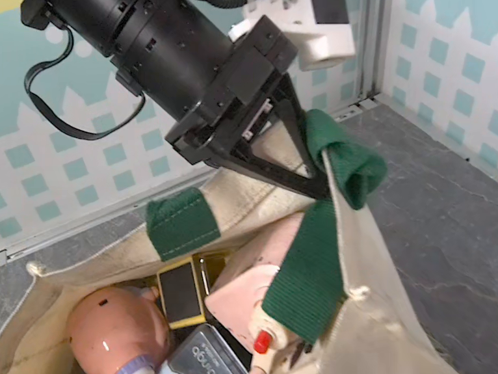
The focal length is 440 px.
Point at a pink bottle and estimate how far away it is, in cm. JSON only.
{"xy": [117, 325], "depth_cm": 31.4}
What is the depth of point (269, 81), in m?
0.24
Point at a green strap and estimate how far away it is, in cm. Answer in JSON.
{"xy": [182, 225], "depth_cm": 25.1}
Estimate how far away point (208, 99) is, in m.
0.22
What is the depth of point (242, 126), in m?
0.24
